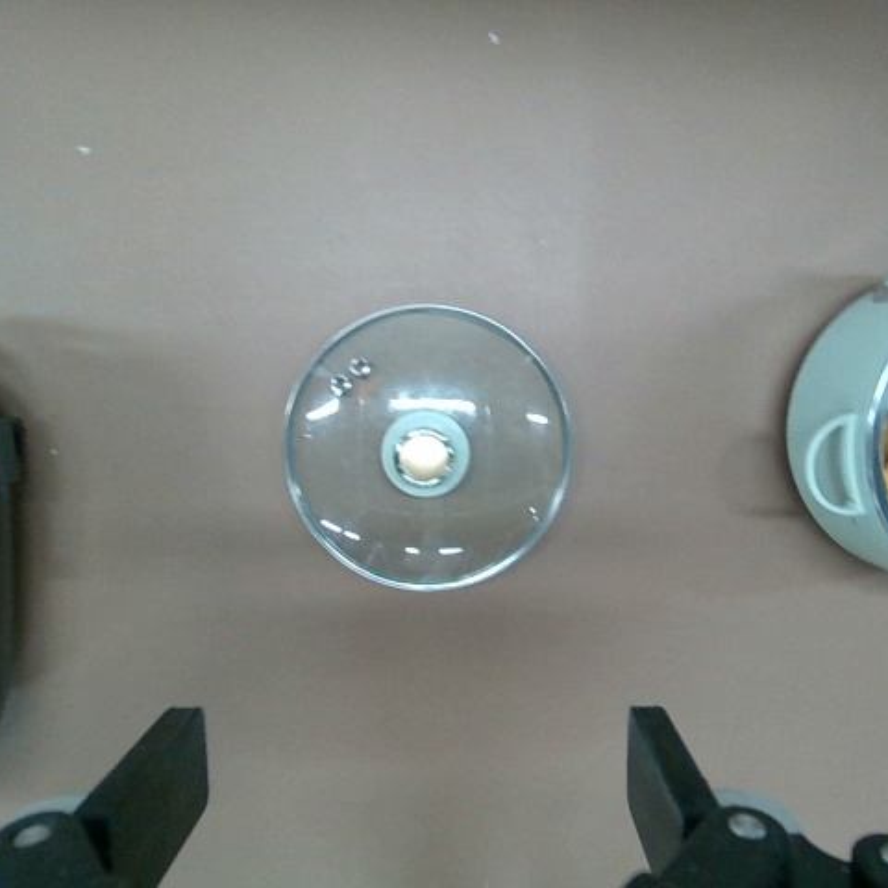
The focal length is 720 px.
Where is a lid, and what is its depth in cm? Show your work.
Position in the image: (428, 420)
Endpoints: (285, 447), (570, 447)
Size in pixels = 570 - 285 = 285 px
Real size: about 23.9 cm
Depth = focal length * real size / size in pixels = 720 * 23.9 / 285 = 60.4 cm
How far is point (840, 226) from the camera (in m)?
0.59
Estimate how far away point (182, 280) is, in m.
0.58
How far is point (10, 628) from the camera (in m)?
0.57
